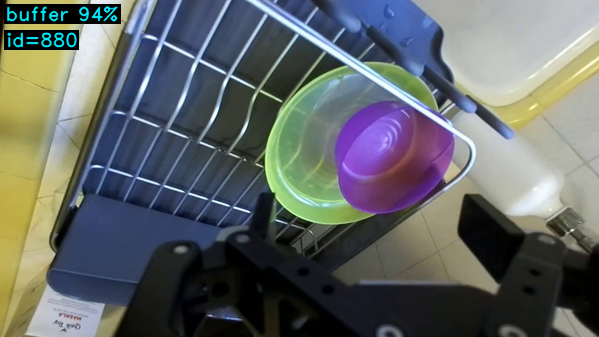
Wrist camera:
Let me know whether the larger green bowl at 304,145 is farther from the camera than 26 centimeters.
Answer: yes
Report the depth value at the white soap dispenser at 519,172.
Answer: Roughly 36.9 centimeters from the viewpoint.
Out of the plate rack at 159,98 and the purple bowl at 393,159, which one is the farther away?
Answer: the purple bowl
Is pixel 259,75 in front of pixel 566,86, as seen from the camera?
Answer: yes
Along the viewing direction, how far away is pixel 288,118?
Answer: Around 32.7 centimeters.
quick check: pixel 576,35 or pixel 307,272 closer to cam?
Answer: Pixel 307,272 is closer.
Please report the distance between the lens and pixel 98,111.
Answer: Estimated at 24.1 centimeters.
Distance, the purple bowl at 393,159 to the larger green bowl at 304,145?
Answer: About 10.2 centimeters apart.
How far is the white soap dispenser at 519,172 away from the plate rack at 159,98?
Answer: Roughly 37.8 centimeters in a straight line.
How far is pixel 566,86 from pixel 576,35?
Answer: They're about 6.1 centimeters apart.
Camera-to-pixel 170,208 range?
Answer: Maybe 42.7 centimeters.
